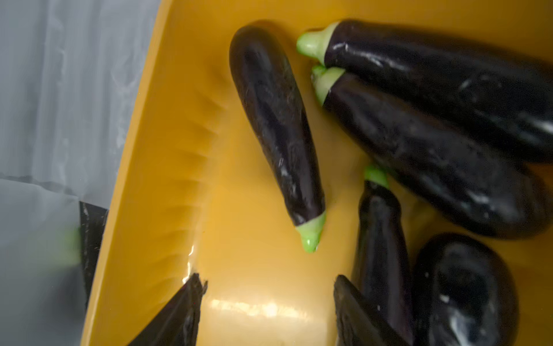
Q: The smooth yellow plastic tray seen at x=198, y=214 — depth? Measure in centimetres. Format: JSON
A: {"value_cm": 17.3}
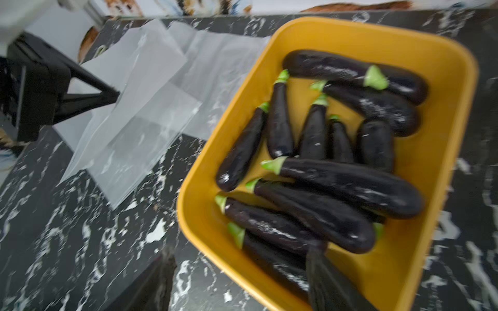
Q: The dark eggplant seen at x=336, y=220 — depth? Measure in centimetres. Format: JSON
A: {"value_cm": 17.6}
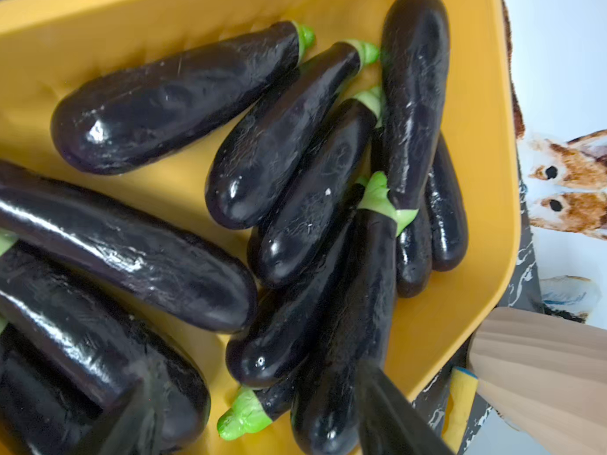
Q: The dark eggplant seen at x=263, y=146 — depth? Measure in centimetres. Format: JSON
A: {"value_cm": 15.2}
